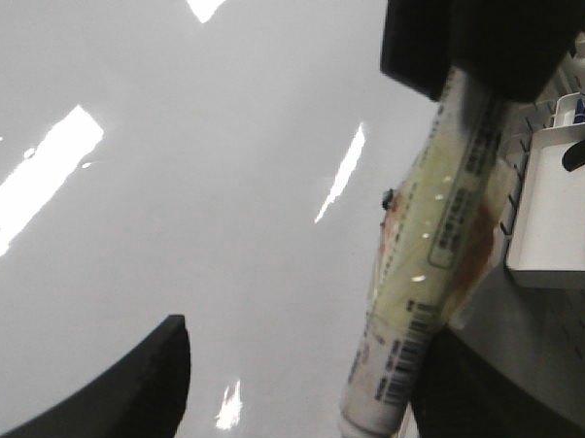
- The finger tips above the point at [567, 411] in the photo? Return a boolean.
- True.
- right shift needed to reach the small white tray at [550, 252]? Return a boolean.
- true
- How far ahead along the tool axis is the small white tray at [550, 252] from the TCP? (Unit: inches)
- Around 11.8 inches to go.
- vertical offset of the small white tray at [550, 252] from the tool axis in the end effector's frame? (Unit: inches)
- The gripper should go 4.5 inches down.
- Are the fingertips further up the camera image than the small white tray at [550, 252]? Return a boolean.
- False.
